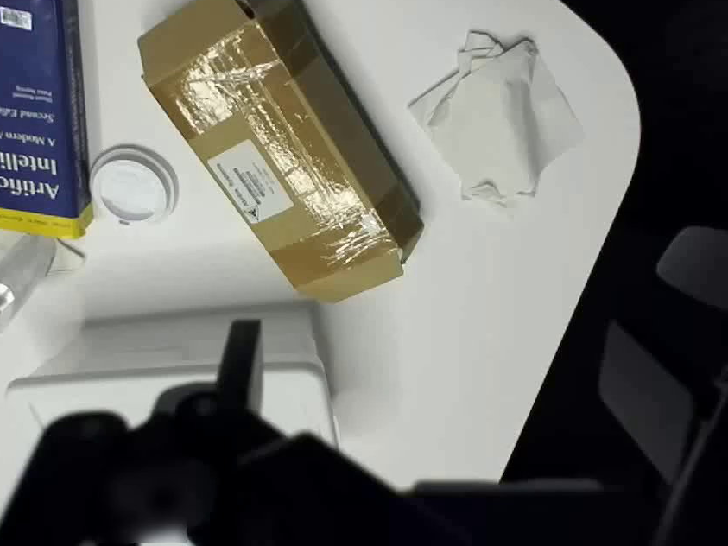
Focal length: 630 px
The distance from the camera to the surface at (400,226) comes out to 61.8 cm.
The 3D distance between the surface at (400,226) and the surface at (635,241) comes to 84.2 cm.
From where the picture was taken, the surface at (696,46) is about 129.0 cm away.
